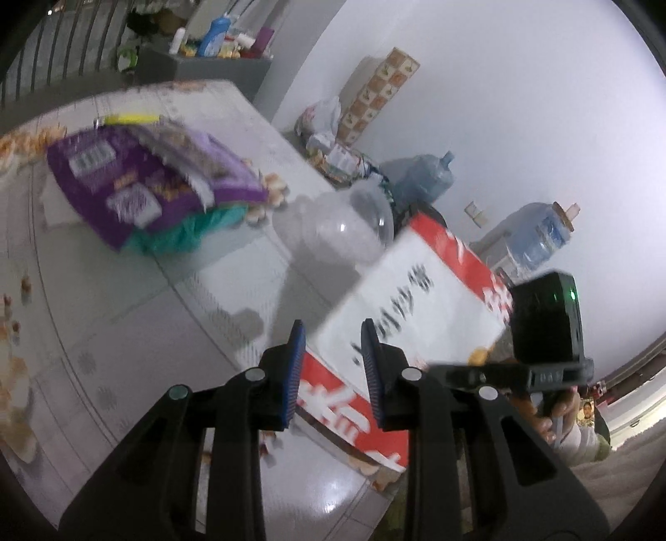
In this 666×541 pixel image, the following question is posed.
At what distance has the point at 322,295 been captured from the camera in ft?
0.732

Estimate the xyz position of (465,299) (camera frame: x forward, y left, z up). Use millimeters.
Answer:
(168, -96, -25)

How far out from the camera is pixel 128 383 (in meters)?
0.102

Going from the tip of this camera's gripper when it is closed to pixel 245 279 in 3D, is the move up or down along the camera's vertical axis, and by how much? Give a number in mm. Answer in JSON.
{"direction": "up", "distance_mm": 24}

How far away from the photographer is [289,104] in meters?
1.196

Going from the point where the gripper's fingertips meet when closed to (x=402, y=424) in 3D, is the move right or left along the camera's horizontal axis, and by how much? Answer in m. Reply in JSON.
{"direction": "right", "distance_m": 0.020}

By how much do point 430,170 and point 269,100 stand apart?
969 mm

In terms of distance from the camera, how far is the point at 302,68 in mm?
1001

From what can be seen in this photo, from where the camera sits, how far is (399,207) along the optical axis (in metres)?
1.473

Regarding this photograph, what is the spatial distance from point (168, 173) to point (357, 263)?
200 millimetres

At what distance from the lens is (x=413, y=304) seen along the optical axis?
16.2 cm

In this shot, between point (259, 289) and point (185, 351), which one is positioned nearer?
point (185, 351)

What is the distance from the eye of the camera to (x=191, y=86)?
0.951 ft

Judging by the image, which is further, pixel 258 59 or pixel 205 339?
pixel 258 59

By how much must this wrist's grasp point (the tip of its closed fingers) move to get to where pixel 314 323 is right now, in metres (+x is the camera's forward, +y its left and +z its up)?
(0.071, 0.016, -0.012)

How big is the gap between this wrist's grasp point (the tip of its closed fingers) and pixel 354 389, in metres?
0.043

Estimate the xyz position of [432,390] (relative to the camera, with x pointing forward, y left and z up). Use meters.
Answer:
(0.065, -0.029, -0.037)

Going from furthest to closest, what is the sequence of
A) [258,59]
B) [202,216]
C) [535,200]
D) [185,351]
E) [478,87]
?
[535,200] → [478,87] → [258,59] → [202,216] → [185,351]

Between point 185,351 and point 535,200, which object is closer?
point 185,351

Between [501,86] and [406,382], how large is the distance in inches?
67.71

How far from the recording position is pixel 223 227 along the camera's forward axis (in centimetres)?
20.6

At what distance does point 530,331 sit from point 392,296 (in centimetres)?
15.8

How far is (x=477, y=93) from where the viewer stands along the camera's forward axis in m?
1.087

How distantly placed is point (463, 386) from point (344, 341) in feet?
0.297

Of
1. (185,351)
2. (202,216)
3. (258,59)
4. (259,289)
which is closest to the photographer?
(185,351)

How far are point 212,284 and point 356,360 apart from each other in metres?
0.114

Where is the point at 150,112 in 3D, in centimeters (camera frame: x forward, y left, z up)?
(22.4, 23.9, 20.0)
